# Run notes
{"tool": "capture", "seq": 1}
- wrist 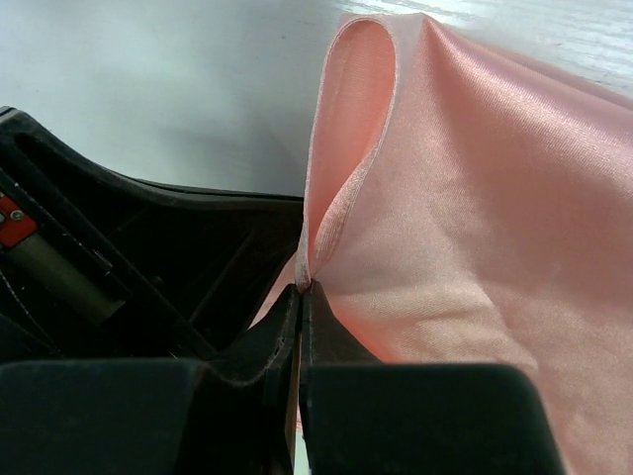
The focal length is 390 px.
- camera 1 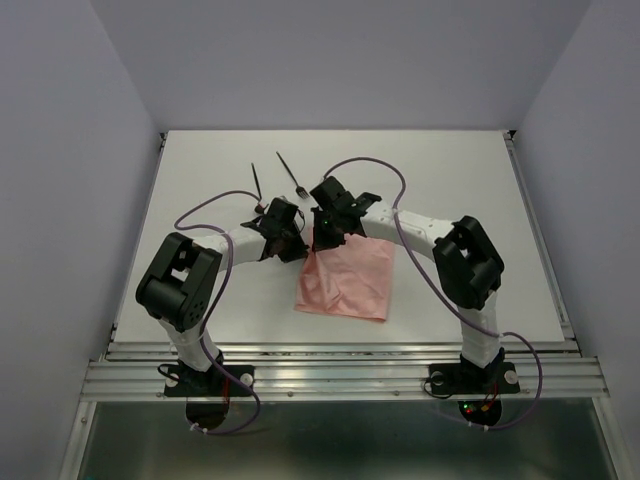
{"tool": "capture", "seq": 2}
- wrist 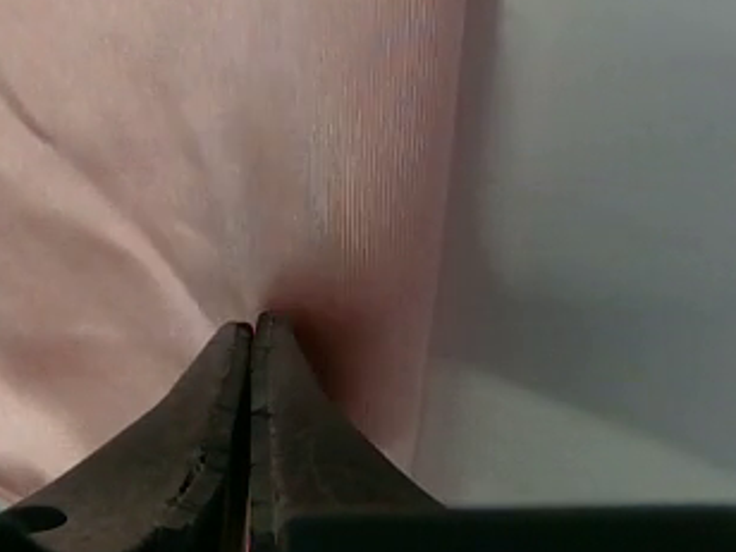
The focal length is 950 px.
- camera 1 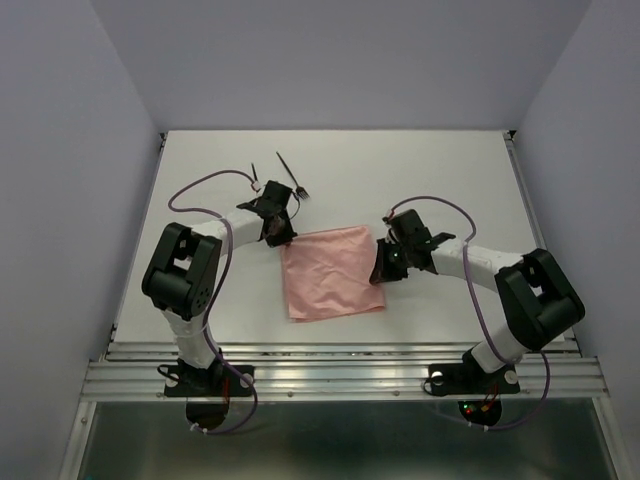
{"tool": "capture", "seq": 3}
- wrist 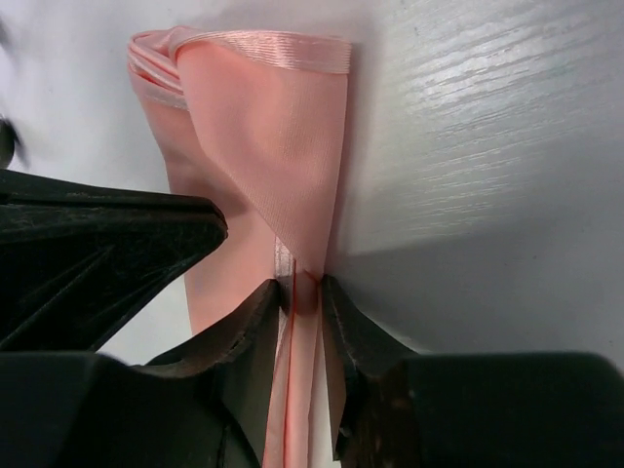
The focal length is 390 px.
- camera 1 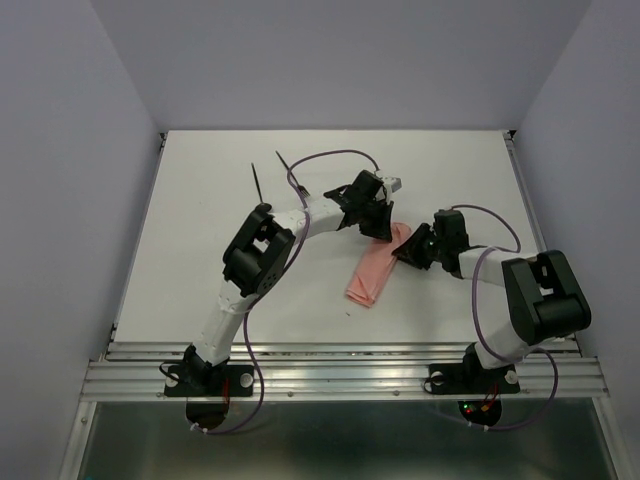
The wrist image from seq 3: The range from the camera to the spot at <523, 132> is 9 centimetres.
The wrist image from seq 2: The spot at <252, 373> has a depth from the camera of 12 centimetres.
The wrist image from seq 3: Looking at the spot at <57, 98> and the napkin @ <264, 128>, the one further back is the spot at <57, 98>.
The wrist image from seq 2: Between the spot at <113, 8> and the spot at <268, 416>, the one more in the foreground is the spot at <268, 416>.
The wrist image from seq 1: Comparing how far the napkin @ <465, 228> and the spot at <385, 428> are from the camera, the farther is the napkin @ <465, 228>.
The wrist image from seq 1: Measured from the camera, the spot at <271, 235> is 16 centimetres away.
